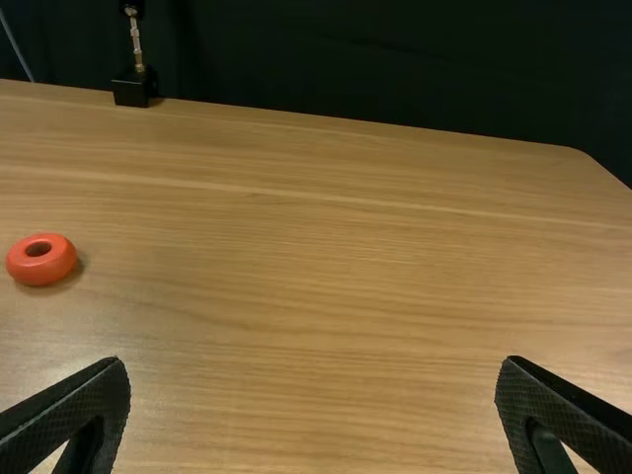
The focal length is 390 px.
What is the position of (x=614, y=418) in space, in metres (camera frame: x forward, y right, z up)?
(0.062, 0.049, -0.029)

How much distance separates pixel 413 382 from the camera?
0.831 ft

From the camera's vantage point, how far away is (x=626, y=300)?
1.130 ft

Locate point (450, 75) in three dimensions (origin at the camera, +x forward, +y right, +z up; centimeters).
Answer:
(62.8, 23.3, 27.0)

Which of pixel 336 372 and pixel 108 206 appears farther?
pixel 108 206

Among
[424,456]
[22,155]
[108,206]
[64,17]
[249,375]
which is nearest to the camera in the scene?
[424,456]

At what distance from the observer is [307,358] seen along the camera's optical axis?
10.15 inches

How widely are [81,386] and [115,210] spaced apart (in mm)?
314

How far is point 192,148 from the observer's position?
18.28 inches

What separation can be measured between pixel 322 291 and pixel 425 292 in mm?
88

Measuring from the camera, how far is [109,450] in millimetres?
87

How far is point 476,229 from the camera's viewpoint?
0.40 meters

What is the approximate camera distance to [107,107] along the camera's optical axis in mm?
529

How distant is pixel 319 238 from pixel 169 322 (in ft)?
0.51

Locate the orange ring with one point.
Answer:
[62,259]

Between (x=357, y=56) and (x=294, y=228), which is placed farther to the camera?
(x=357, y=56)

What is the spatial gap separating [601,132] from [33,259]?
2.746 feet

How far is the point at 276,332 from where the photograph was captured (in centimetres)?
27.1
